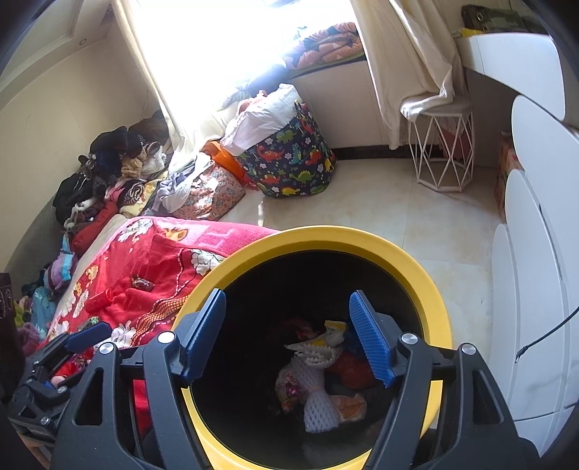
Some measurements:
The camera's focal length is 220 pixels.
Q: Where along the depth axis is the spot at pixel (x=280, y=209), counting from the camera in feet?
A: ~4.4 feet
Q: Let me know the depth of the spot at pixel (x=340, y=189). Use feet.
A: ~4.1 feet
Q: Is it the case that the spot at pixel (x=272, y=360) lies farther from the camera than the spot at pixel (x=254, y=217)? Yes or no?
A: No
